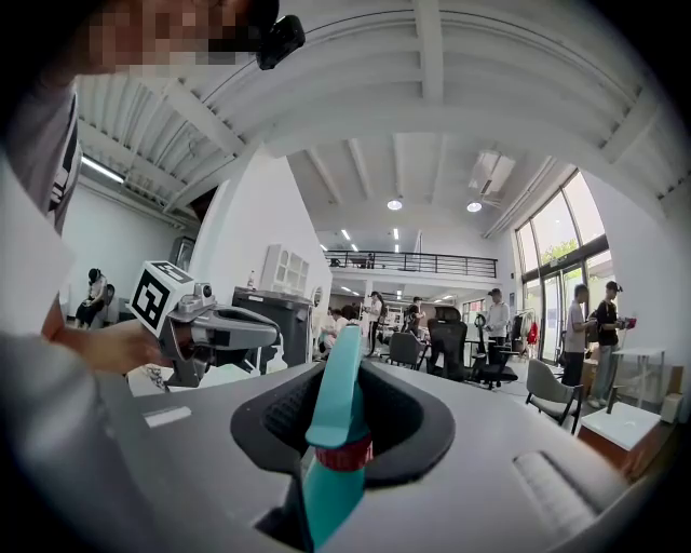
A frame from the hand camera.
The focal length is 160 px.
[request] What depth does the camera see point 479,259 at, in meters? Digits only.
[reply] 5.5
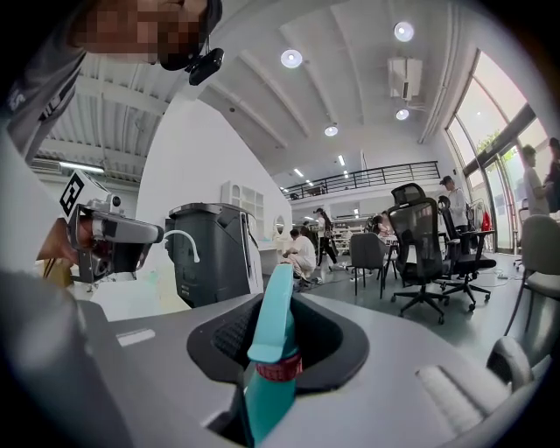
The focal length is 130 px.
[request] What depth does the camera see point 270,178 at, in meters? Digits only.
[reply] 4.0
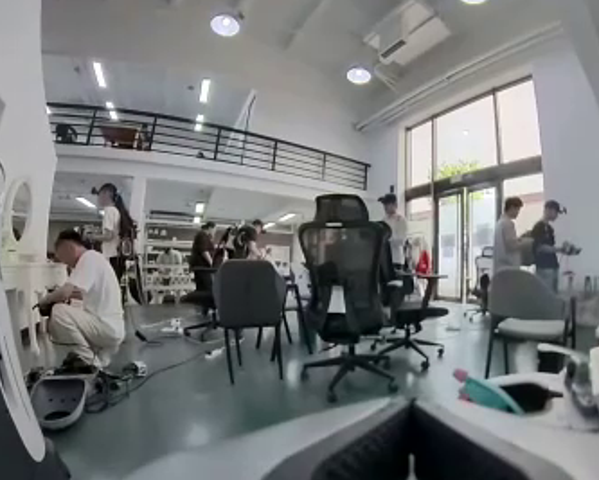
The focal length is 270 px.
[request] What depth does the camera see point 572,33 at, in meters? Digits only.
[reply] 1.0
